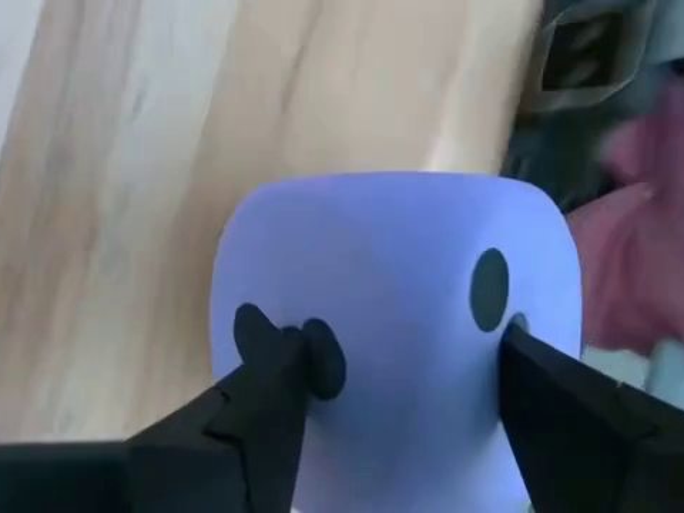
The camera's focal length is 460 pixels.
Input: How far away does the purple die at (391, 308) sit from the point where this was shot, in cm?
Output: 8.8 cm.
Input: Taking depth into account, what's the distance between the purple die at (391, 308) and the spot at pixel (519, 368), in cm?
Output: 2.7 cm.
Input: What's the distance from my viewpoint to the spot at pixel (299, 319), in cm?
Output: 10.1 cm.
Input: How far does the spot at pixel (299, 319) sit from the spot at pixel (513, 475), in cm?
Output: 5.9 cm.
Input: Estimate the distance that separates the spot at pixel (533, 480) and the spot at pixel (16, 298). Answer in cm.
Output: 13.4 cm.
